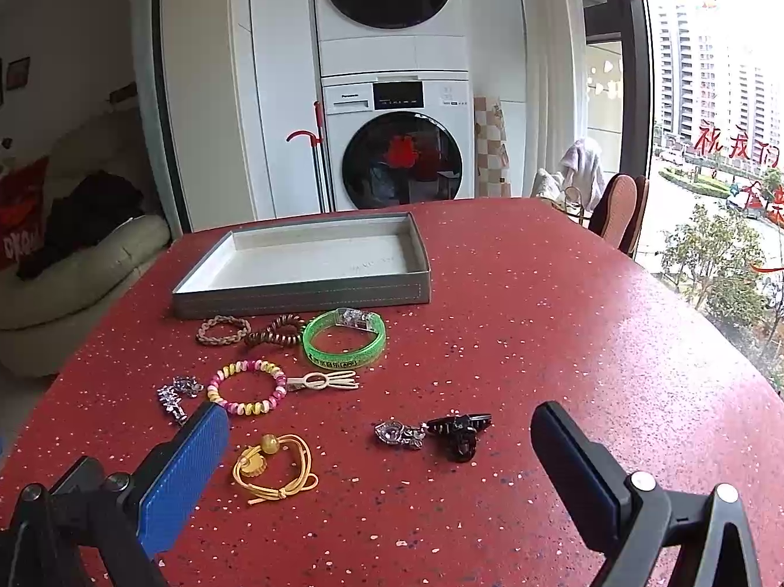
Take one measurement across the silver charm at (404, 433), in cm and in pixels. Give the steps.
Physical size ~ 3.3 cm
Endpoints: (374, 429), (424, 437)
Size in the image = sqrt((424 - 374)**2 + (437 - 429)**2) = 51 px
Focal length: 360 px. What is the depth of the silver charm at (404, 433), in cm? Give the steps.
Distance = focal length * physical size / size in the image = 360 * 3.3 / 51 = 23.3 cm
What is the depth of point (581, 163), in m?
0.875
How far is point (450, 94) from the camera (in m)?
1.243
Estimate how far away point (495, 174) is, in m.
1.475
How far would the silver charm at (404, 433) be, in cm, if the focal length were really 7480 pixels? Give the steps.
Distance = focal length * physical size / size in the image = 7480 * 3.3 / 51 = 484.0 cm
